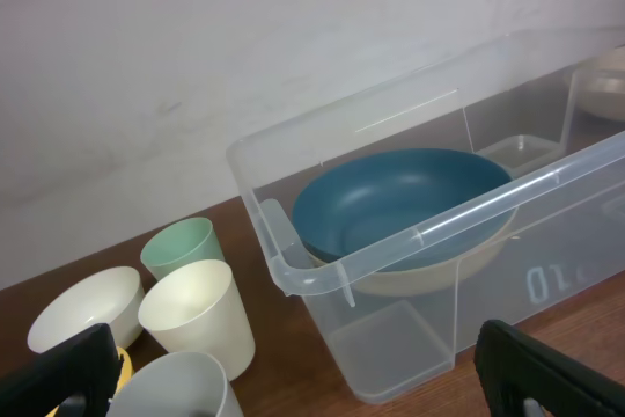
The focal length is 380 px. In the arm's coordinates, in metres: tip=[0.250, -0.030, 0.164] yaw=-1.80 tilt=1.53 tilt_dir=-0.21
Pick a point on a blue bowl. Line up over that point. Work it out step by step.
Blue bowl: pixel (404, 198)
Where the gripper would land: below the image
Error right in the image ≈ 0.076 m
Error up in the image ≈ 0.309 m
Image right, in the arm's axes = (cos(yaw), sin(yaw)) = (cos(-1.80), sin(-1.80)) = (-0.227, -0.974)
Image up, in the arm's axes = (-sin(yaw), cos(yaw)) = (0.974, -0.227)
Move = error right · image right + error up · image up = 0.076 · (-0.227, -0.974) + 0.309 · (0.974, -0.227) = (0.284, -0.144) m
Goal = tip + move = (0.250, -0.030) + (0.284, -0.144) = (0.534, -0.174) m
Distance to move = √(0.284² + (-0.144)²) = 0.318 m
Lined up before moving (within 0.02 m)? 0.318 ≥ 0.02, so no
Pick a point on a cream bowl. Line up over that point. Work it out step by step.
Cream bowl: pixel (438, 266)
Where the gripper would land: below the image
Error right in the image ≈ 0.058 m
Error up in the image ≈ 0.103 m
Image right, in the arm's axes = (cos(yaw), sin(yaw)) = (cos(-1.80), sin(-1.80)) = (-0.227, -0.974)
Image up, in the arm's axes = (-sin(yaw), cos(yaw)) = (0.974, -0.227)
Move = error right · image right + error up · image up = 0.058 · (-0.227, -0.974) + 0.103 · (0.974, -0.227) = (0.087, -0.080) m
Goal = tip + move = (0.250, -0.030) + (0.087, -0.080) = (0.337, -0.110) m
Distance to move = √(0.087² + (-0.080)²) = 0.118 m
Lined up before moving (within 0.02 m)? 0.118 ≥ 0.02, so no
